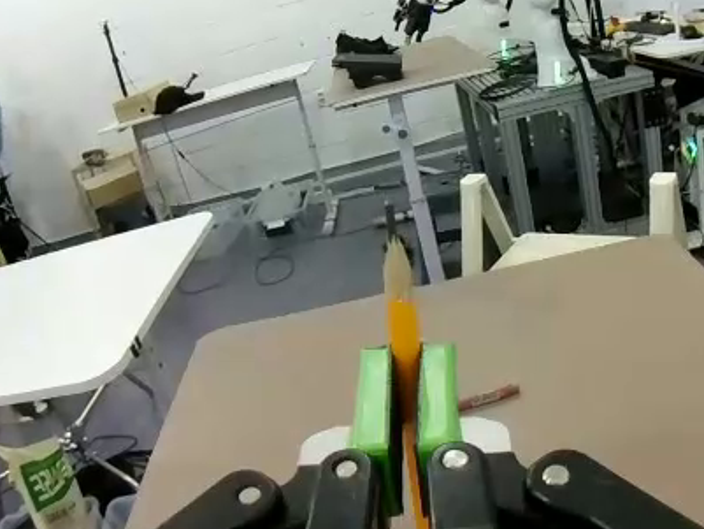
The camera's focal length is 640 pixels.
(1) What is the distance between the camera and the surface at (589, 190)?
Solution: 7.6 feet
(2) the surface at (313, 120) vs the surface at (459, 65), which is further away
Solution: the surface at (313, 120)
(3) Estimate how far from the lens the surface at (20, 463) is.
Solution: 4.9 feet
